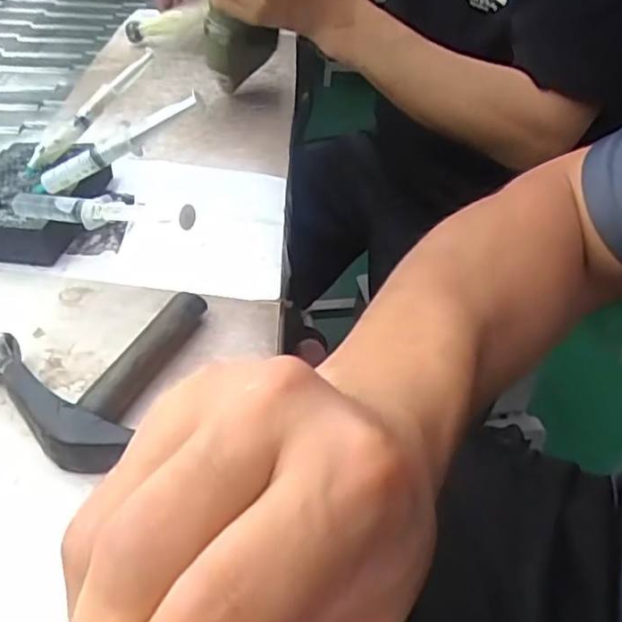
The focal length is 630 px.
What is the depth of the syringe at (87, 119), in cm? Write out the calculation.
Opposite edges: (24, 173), (153, 55)
Physical span: about 14.6 cm
Span in pixels = sqrt((153 - 24)^2 + (173 - 55)^2) = 175 px
Distance from the camera = focal length * physical span / span in pixels = 630 * 14.6 / 175 = 52.6 cm
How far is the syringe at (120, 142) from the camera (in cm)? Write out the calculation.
Opposite edges: (34, 193), (202, 103)
Physical span: about 13.7 cm
Span in pixels = sqrt((202 - 34)^2 + (193 - 103)^2) = 191 px
Distance from the camera = focal length * physical span / span in pixels = 630 * 13.7 / 191 = 45.2 cm
